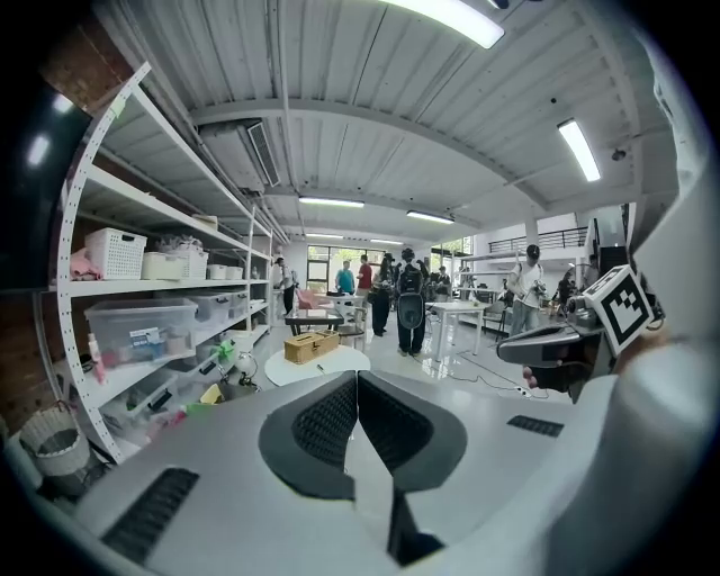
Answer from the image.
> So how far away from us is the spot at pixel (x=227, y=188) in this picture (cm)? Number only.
208.9
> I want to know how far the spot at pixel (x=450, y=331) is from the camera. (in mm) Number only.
3553
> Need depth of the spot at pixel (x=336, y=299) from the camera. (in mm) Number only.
2786
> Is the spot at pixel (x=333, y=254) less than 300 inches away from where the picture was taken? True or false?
True
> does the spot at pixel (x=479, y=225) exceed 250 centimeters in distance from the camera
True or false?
True
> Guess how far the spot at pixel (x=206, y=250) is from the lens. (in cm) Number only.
173.7
